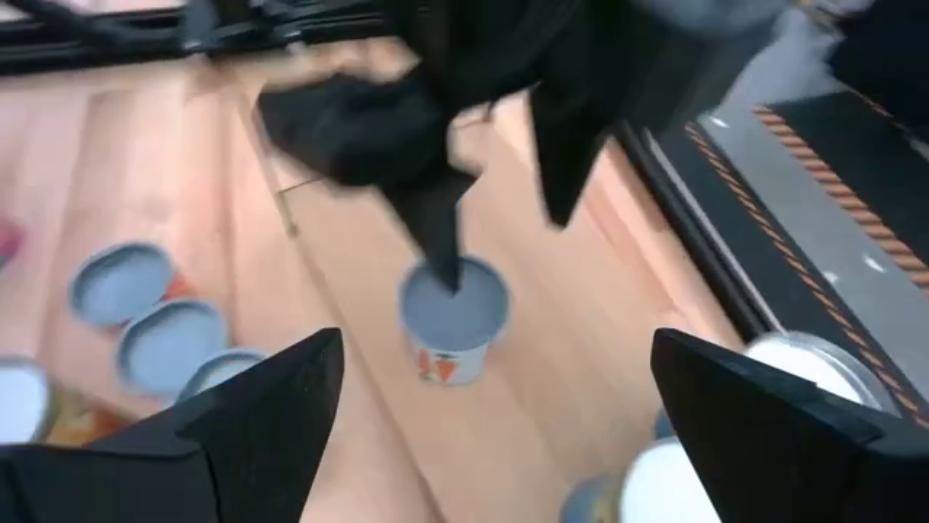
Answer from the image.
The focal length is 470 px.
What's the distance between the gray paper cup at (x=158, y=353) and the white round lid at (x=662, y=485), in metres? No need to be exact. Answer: The distance is about 0.29 m.
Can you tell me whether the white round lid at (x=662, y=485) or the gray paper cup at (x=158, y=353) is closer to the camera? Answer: That's the white round lid.
